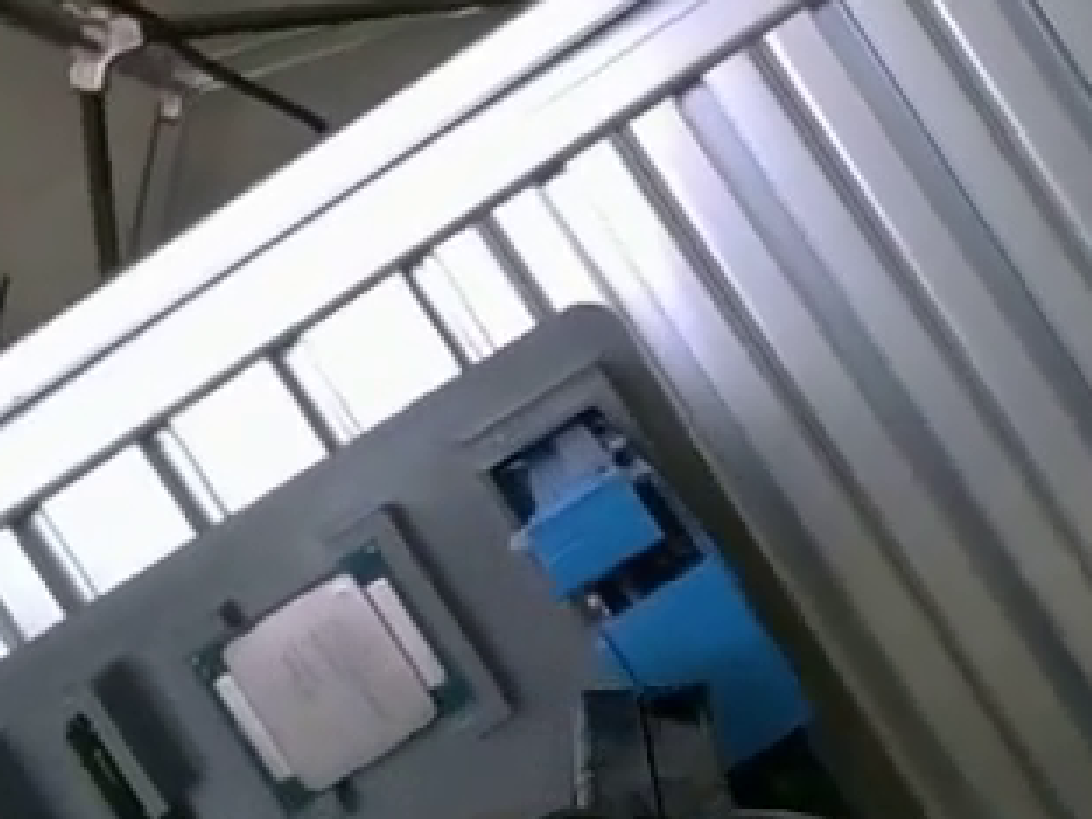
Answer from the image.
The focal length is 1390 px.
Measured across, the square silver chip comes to 4.3 cm.
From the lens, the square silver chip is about 32.3 cm away.
